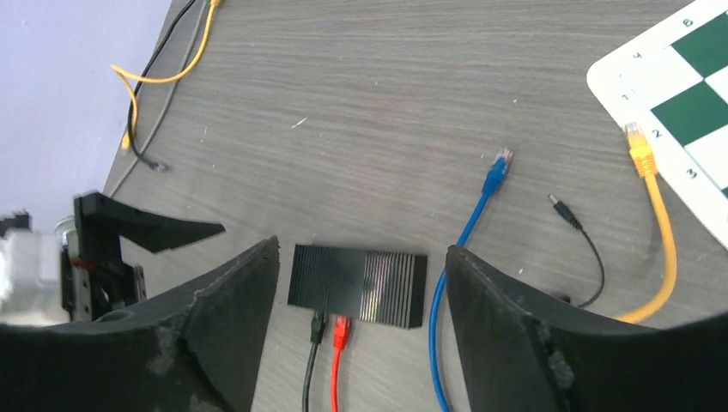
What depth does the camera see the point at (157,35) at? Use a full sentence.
The point at (157,35) is at a depth of 27.8 inches.
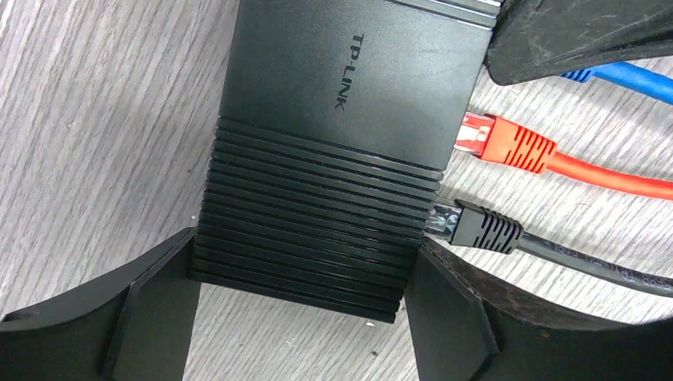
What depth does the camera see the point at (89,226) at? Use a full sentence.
The point at (89,226) is at a depth of 5.7 inches.
